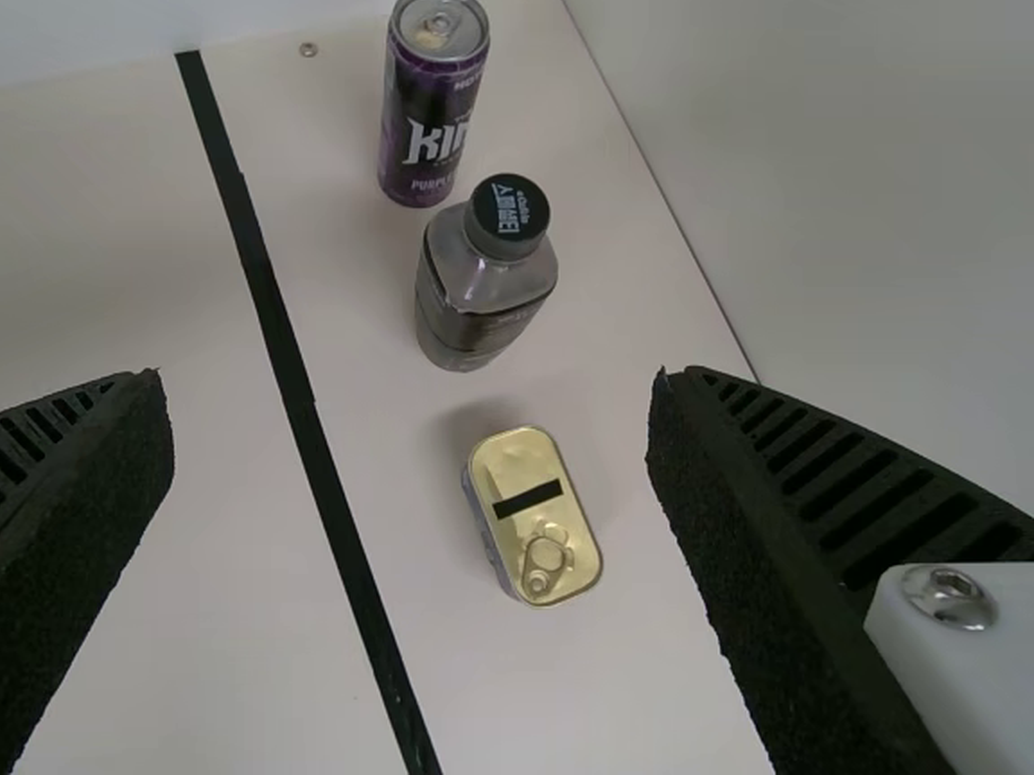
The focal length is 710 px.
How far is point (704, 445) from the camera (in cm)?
8.9
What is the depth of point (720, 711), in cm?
43.0
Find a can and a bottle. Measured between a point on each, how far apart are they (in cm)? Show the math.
Can: pixel (437, 26), depth: about 38.5 cm
Bottle: pixel (485, 277), depth: about 35.7 cm
Offset across the image: about 14.3 cm
Depth offset = 38.5 - 35.7 = 2.8 cm
Total distance = sqrt(offset across the image^2 + depth offset^2) = sqrt(14.3^2 + 2.8^2) = 14.6 cm
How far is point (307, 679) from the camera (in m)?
0.402
